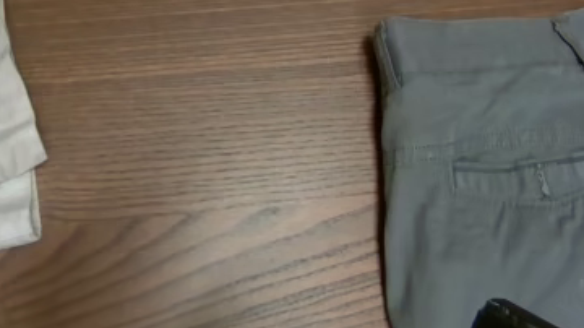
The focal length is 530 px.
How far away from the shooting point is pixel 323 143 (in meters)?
0.347

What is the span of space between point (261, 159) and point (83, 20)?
0.149m

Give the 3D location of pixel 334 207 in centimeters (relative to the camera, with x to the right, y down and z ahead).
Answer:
(2.6, 2.7, 34.0)

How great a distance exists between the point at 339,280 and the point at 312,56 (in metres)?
0.146

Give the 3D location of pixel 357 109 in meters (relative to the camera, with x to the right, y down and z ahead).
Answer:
(0.042, -0.036, 0.357)

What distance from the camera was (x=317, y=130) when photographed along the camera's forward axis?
1.141ft

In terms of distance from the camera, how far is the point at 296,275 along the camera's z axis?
326mm

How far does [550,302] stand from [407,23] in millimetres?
201

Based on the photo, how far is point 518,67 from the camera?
0.388 meters

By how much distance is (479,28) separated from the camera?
0.388m

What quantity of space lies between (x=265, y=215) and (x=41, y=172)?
13.9 centimetres

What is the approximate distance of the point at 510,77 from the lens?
385 mm

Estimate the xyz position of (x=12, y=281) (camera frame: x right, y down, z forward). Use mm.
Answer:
(-161, 68, 290)

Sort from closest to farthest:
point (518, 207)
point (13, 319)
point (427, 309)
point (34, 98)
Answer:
point (13, 319), point (34, 98), point (427, 309), point (518, 207)

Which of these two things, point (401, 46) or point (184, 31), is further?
point (401, 46)

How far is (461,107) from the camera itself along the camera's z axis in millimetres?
372

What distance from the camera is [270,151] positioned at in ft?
1.110

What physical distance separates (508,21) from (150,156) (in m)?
0.272

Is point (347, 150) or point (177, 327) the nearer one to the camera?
point (177, 327)

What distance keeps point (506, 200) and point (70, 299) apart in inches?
11.04

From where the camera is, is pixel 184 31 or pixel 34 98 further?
pixel 184 31

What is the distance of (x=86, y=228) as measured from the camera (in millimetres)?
305

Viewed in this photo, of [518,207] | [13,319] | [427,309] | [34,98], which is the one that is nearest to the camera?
[13,319]
